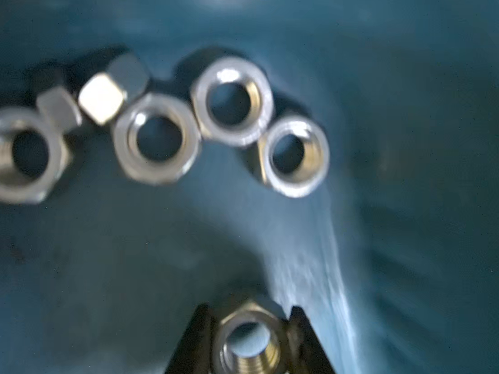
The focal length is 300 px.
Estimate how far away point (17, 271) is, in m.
0.092
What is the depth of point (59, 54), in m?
0.078
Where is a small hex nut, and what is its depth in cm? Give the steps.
Pixel: (117, 85)
Edges: (85, 112), (142, 64)
Size in pixels = sqrt((142 - 85)^2 + (112 - 64)^2) = 75 px
Real size: about 2.0 cm
Distance = focal length * real size / size in pixels = 300 * 2.0 / 75 = 8.0 cm
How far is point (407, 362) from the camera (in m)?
0.106
